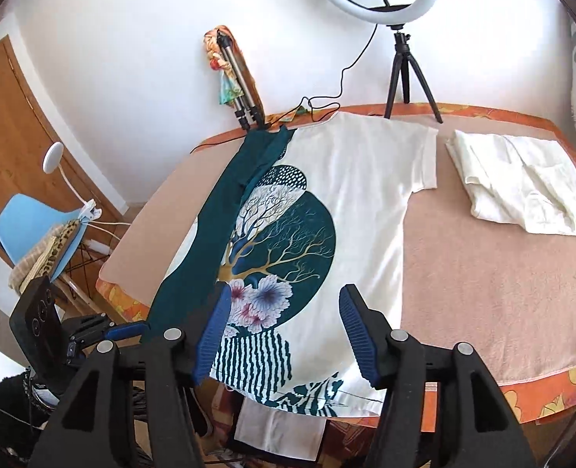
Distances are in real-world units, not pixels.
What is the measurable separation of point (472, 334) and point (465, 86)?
606 millimetres

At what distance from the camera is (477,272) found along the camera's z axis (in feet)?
0.680

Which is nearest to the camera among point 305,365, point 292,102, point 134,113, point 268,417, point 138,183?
point 305,365

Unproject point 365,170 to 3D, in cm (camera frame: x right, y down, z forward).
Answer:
(12.9, -10.6, 37.7)

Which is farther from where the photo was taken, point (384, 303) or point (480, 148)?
point (480, 148)

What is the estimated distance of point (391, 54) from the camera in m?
0.432

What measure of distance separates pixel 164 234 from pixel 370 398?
478mm

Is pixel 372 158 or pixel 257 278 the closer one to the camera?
pixel 257 278

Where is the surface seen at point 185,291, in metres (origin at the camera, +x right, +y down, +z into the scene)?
(-0.154, 0.088, 0.332)

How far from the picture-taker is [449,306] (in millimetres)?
200

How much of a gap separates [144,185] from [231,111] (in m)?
0.913

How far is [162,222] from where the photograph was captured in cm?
51.4

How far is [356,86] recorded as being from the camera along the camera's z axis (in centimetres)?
54.0

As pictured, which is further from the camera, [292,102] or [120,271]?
[292,102]

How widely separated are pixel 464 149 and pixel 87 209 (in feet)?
3.792

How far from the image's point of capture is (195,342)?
74 mm

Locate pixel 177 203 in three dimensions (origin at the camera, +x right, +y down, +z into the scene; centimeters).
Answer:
(-27.6, -7.6, 55.1)

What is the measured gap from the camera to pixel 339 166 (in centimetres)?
40.5

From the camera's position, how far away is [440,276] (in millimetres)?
225

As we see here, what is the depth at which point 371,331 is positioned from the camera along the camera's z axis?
81 mm

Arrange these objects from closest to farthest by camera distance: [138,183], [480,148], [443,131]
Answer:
[480,148]
[443,131]
[138,183]

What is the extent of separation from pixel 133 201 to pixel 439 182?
1.852 metres

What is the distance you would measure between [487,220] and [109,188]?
2100 millimetres
